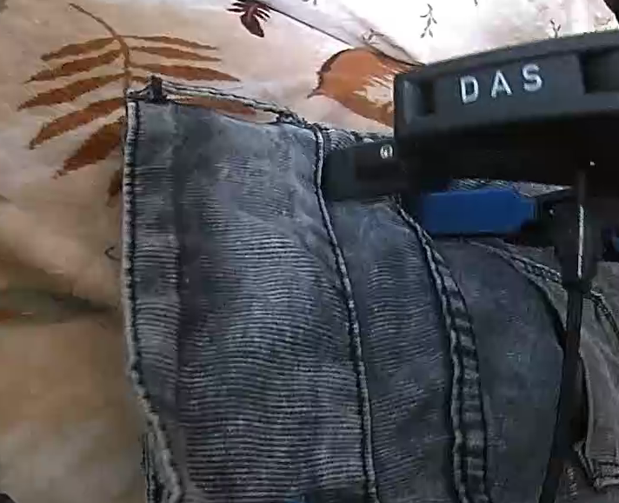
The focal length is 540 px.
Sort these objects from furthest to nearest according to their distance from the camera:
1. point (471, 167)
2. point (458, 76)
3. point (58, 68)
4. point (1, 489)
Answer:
point (58, 68) > point (471, 167) > point (458, 76) > point (1, 489)

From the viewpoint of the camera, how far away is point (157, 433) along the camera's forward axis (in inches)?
3.85

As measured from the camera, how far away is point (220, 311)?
12.3cm

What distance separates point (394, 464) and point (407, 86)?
0.307ft

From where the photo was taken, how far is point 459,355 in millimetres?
149

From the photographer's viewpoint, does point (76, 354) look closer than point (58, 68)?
Yes

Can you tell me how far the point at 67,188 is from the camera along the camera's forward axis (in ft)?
0.52

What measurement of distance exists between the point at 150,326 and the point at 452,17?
12.89 inches

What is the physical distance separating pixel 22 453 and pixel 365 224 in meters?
0.12

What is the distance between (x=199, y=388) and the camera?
10.9 cm

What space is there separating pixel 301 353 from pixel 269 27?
0.892ft

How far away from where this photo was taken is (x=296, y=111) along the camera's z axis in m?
0.26

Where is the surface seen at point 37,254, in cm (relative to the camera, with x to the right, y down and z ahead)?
(-7.4, -0.1, 13.4)

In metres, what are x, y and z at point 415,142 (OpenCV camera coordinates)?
(0.029, -0.029, 0.138)

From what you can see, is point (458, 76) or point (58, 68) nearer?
point (458, 76)

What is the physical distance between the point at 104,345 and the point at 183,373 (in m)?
0.03

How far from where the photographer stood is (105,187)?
16.8cm

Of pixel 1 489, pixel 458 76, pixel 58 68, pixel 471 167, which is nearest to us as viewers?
pixel 1 489

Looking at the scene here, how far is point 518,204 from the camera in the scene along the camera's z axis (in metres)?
0.19

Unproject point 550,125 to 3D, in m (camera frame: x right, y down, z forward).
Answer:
(0.056, -0.030, 0.111)

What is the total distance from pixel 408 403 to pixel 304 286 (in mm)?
41

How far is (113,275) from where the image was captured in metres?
0.14

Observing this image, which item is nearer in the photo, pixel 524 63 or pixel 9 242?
pixel 524 63
